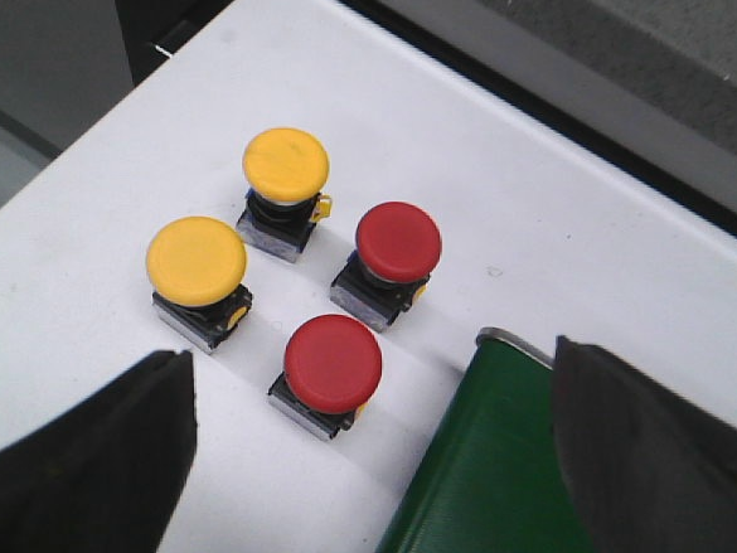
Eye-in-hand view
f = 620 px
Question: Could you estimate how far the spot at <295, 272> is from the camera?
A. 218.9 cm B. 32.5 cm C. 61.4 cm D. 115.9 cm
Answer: B.

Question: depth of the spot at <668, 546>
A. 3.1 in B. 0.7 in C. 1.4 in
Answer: A.

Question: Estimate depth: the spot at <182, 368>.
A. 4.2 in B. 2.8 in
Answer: A.

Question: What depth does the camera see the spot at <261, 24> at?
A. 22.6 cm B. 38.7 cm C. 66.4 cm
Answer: B.

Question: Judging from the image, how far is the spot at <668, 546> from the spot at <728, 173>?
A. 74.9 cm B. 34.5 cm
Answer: B.

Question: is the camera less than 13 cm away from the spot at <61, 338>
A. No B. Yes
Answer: A.

